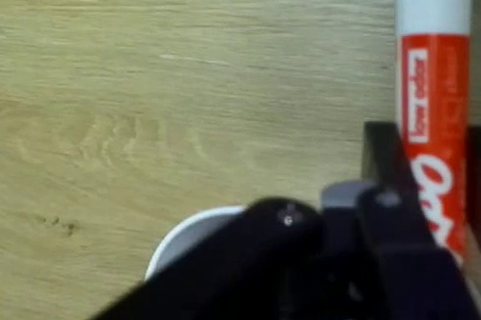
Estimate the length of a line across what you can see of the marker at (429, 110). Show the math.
Real span ≈ 1.7 cm
Edges: (397, 110), (467, 111)
Apparent span = √((467 - 397)² + (111 - 110)²) = 70 px
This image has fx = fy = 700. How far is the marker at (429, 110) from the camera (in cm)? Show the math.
Distance = focal length · real span / apparent span = 700 · 1.7 / 70 = 17.0 cm
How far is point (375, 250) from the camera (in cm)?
11.2
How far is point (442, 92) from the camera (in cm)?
16.5
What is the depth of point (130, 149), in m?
0.426
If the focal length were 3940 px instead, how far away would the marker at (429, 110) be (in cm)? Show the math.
Distance = focal length · real span / apparent span = 3940 · 1.7 / 70 = 95.7 cm
